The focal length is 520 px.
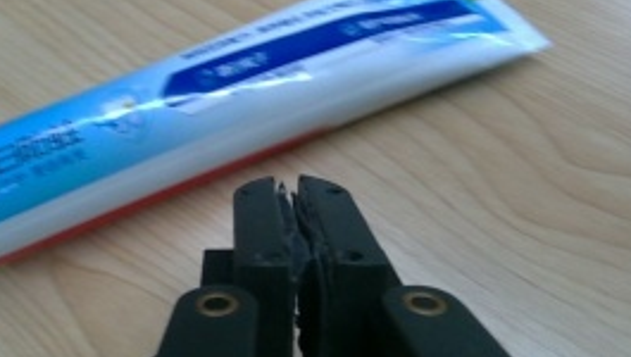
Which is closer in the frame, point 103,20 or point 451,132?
point 451,132

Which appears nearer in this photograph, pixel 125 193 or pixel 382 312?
pixel 382 312

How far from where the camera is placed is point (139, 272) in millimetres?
148

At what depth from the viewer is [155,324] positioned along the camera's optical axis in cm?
14.1

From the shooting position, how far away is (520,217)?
0.157m

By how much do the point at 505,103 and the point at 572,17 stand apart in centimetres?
4.6

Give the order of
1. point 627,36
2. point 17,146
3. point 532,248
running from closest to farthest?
1. point 17,146
2. point 532,248
3. point 627,36

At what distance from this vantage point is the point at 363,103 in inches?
6.36

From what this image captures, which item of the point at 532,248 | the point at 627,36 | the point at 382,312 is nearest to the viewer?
the point at 382,312

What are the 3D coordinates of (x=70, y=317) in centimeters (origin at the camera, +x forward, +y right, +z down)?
(14.1, -7.1, 4.1)

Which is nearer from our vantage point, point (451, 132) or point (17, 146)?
point (17, 146)

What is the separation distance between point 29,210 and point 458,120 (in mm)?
132

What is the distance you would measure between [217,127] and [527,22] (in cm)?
12.0

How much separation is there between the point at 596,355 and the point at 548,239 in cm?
3.2

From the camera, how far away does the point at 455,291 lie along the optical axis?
146 millimetres

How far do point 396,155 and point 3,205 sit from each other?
0.378 feet

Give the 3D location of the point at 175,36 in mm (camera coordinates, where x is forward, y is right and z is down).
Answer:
(195, -54, -55)

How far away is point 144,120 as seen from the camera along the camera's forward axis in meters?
0.137

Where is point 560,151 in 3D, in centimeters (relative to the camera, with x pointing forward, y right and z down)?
(16.8, 7.3, -0.8)

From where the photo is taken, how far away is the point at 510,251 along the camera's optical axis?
152mm

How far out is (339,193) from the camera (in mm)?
99

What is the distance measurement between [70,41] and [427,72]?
0.447 feet

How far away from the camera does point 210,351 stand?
60 mm
